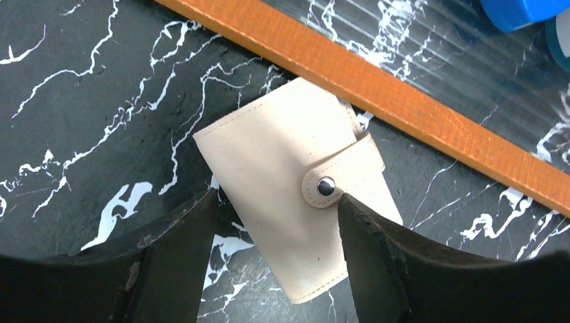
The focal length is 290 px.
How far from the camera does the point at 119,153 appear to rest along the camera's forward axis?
0.146 m

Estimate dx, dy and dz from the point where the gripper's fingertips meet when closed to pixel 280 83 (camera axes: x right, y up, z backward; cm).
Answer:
(0.3, 6.1, -0.6)

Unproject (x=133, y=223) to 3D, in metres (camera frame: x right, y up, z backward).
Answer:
(-0.077, -0.031, -0.151)

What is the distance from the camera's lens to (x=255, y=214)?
0.140 metres

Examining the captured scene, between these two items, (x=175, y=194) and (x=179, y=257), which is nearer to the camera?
(x=179, y=257)

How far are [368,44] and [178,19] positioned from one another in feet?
0.328

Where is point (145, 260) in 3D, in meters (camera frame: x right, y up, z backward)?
(-0.034, -0.024, -0.073)

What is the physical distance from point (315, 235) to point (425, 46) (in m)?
0.122

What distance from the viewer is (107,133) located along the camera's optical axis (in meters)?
0.144

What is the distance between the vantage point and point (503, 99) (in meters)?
0.173

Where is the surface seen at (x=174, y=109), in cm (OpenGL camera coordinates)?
(-5.4, 2.8, -14.8)

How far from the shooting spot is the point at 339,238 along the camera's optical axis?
0.469 ft

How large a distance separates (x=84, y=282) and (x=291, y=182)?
0.098 meters

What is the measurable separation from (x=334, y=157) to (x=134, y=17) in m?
0.119

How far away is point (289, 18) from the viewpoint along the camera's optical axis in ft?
0.433

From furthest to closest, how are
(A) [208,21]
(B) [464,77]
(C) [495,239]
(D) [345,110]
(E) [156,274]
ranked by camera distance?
(C) [495,239], (B) [464,77], (D) [345,110], (A) [208,21], (E) [156,274]

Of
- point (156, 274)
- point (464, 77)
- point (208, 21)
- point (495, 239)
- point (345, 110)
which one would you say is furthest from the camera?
point (495, 239)

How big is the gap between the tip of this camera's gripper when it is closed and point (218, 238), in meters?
0.040

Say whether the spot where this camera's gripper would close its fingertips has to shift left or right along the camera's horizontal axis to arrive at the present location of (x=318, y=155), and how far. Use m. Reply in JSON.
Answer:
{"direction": "right", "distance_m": 0.021}

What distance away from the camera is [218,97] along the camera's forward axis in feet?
0.495

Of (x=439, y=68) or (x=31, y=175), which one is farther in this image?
(x=439, y=68)

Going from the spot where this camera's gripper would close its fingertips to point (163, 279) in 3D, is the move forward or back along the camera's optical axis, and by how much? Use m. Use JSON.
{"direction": "back", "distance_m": 0.065}

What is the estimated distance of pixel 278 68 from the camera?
0.505ft

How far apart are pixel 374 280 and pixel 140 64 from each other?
141mm

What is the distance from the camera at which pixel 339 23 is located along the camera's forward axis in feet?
0.503

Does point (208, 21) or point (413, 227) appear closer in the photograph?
point (208, 21)

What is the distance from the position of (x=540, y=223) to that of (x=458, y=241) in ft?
0.207
